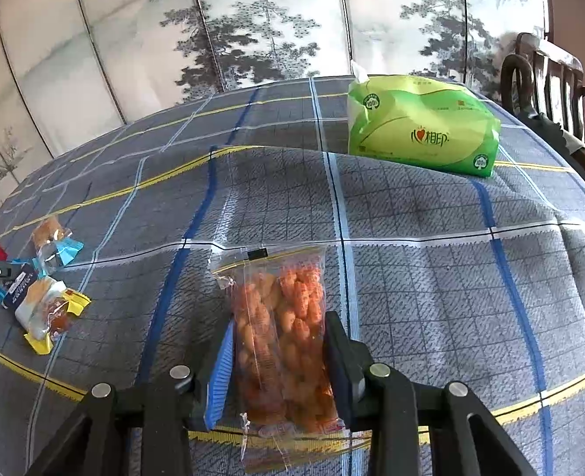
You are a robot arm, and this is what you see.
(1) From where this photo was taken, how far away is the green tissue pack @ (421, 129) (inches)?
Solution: Roughly 7.3 in.
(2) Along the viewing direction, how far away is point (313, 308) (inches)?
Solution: Roughly 4.1 in.
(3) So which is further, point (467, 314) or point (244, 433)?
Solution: Point (467, 314).
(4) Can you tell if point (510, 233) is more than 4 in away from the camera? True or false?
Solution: True.
